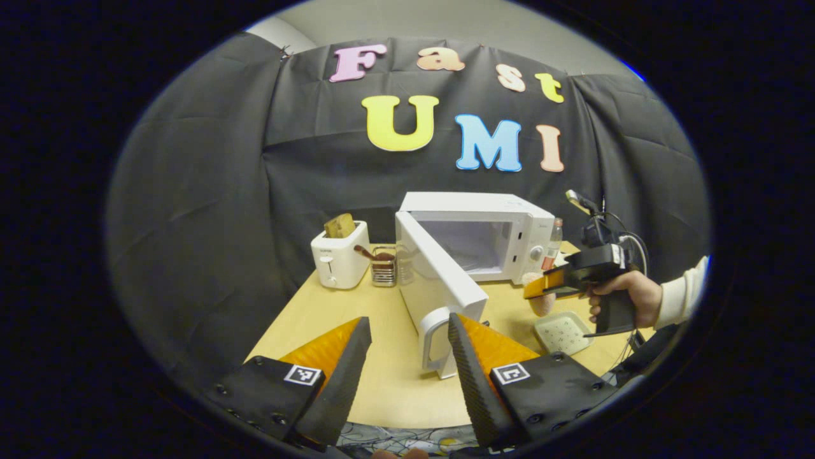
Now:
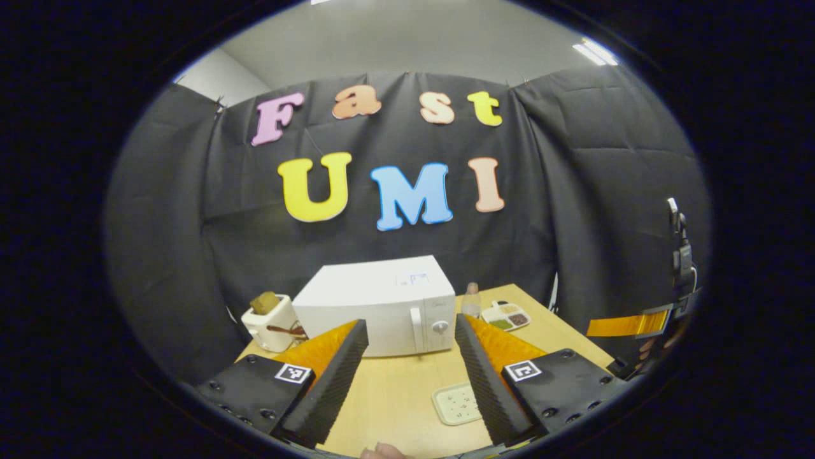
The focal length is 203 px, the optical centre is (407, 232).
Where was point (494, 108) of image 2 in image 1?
[557, 89]
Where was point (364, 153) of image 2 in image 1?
[447, 101]
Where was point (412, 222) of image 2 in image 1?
[488, 166]
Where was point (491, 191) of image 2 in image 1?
[554, 154]
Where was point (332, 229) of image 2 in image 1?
[411, 162]
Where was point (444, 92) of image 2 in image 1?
[516, 67]
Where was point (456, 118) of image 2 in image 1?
[526, 89]
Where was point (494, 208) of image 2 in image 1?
[555, 169]
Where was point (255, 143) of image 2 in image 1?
[333, 80]
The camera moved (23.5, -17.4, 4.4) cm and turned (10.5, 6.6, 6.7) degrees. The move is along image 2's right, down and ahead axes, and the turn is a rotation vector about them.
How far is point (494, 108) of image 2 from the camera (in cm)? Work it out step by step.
Same point in image 1: (557, 89)
Lens distortion: too large to triangulate
Depth by eye ≈ 97.0 cm
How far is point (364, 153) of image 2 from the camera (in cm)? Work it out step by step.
Same point in image 1: (447, 101)
Lens distortion: too large to triangulate
Depth by eye ≈ 89.8 cm
